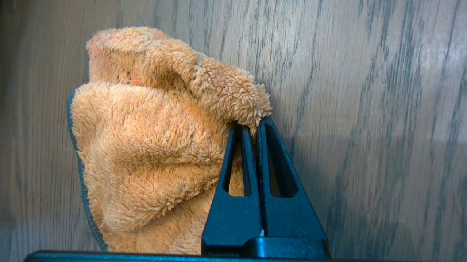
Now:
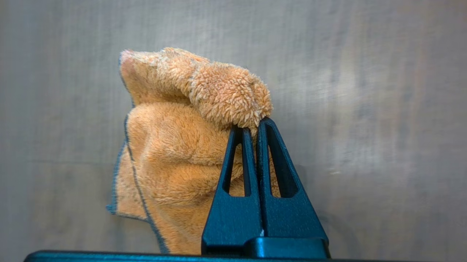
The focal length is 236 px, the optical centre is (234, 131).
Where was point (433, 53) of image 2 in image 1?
out of view
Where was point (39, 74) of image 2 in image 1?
out of view
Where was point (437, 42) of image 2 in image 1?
out of view
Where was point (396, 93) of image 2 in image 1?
out of view
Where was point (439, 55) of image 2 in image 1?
out of view
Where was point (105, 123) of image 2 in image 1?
out of view
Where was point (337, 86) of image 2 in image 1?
out of view
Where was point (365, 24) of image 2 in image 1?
out of view
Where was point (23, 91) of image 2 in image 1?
out of view
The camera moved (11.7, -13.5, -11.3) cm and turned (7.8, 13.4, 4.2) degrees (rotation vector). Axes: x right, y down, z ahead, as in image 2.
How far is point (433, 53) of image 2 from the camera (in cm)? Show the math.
In image 1: out of view, so can't triangulate
Estimated depth ≈ 17.4 cm
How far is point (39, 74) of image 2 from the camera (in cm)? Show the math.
In image 1: out of view, so can't triangulate
Estimated depth ≈ 22.7 cm
